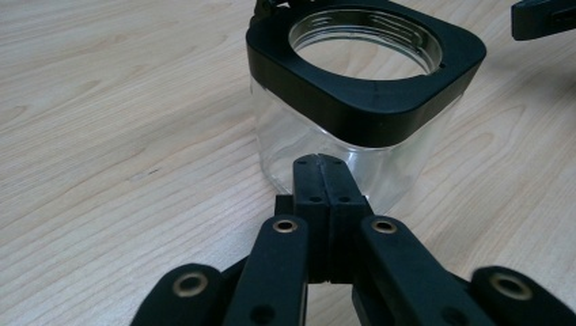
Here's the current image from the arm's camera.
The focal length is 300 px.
What's the front-to-back distance from the spot at pixel (387, 270) to the spot at pixel (347, 175), relative to the camera, in metres?

0.043

What's the depth to the spot at pixel (294, 262), in metres?

0.061

how far away is the spot at pixel (415, 260) from the camera in this shot
In metres, please.

0.060

